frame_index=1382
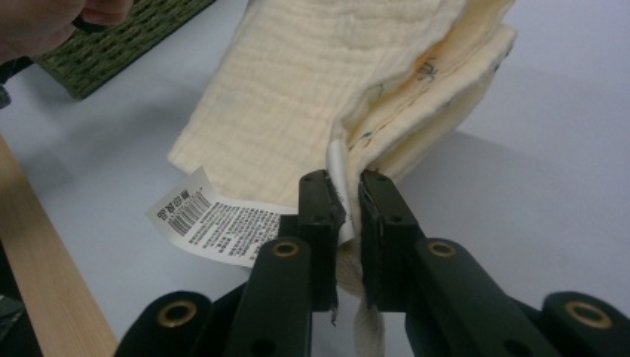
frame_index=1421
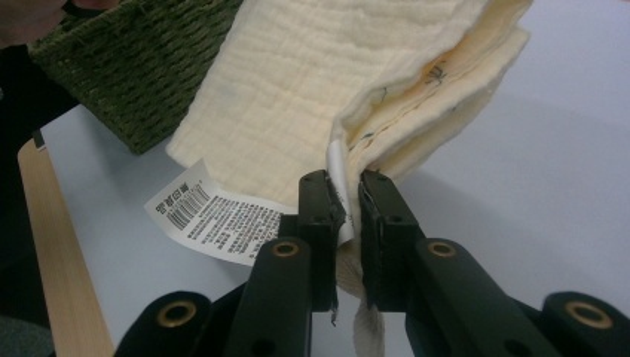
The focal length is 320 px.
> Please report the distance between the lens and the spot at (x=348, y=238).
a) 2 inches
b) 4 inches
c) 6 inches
b) 4 inches
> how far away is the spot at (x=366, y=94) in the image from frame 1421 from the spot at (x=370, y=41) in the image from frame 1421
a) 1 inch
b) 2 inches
b) 2 inches
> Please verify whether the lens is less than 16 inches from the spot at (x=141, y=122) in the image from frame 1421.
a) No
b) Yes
b) Yes
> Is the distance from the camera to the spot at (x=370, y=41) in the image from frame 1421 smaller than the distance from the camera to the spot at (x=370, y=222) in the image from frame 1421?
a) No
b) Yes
a) No
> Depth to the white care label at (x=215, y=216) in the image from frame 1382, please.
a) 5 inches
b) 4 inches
a) 5 inches
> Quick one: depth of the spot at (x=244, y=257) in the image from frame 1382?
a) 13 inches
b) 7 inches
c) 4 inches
c) 4 inches
